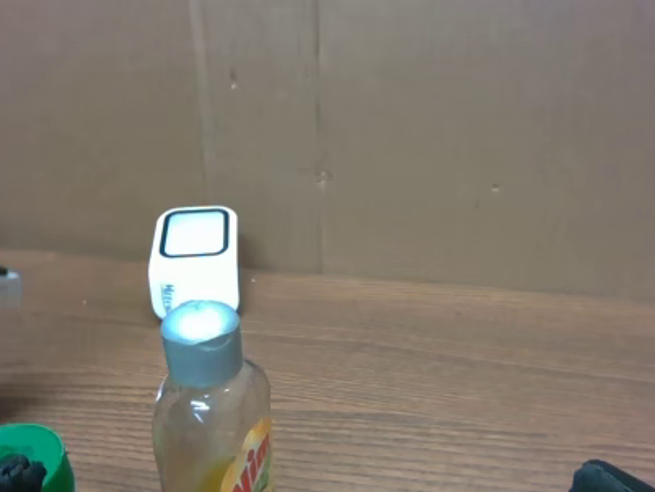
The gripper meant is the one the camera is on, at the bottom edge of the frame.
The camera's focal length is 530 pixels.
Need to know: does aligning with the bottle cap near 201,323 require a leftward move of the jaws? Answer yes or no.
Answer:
Yes
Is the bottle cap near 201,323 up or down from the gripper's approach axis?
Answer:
down
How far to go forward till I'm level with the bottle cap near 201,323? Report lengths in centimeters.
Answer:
11.0
